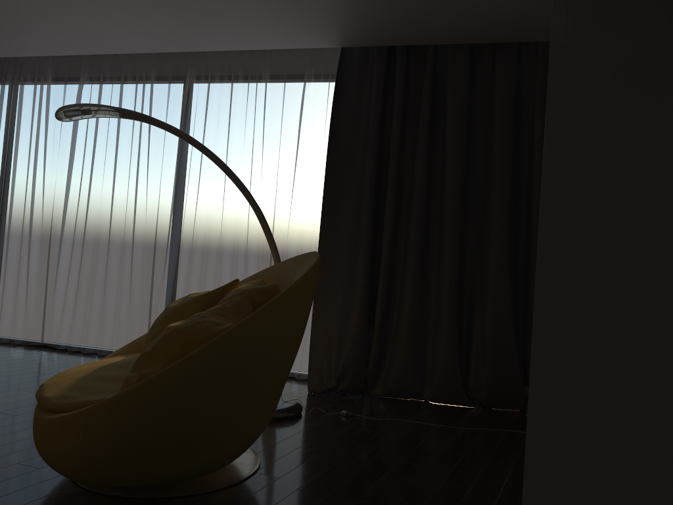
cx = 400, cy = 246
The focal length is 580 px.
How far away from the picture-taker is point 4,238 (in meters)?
5.40

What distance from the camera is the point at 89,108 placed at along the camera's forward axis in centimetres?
330

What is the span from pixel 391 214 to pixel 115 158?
2.68 meters

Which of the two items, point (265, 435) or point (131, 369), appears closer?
point (131, 369)

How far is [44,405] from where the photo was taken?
6.99 feet

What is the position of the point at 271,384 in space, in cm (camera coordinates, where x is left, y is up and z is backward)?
(50, -54, -225)

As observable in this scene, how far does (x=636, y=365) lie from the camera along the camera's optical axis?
638mm

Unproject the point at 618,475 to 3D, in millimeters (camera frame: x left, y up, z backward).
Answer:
(-240, -252, -637)

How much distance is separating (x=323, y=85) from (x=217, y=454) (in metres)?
3.34

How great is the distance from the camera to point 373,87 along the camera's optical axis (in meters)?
4.17

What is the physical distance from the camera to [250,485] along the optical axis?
2420 millimetres

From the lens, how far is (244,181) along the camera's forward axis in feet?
15.8

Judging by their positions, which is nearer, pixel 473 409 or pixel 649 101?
pixel 649 101

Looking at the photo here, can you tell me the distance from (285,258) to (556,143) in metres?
4.13

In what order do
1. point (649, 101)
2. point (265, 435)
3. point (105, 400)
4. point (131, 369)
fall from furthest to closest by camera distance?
point (265, 435) > point (131, 369) > point (105, 400) > point (649, 101)

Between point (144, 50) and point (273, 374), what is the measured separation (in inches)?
133

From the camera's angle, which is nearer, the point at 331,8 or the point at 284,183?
the point at 331,8

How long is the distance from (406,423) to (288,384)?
1.26 meters

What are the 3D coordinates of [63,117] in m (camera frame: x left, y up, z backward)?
(1.91, 0.73, -3.28)

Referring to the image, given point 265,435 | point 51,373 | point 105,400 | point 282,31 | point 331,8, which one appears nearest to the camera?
point 105,400

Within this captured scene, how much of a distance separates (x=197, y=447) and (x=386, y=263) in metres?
2.25

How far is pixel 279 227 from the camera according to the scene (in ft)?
15.5

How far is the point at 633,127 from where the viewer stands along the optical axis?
65 centimetres
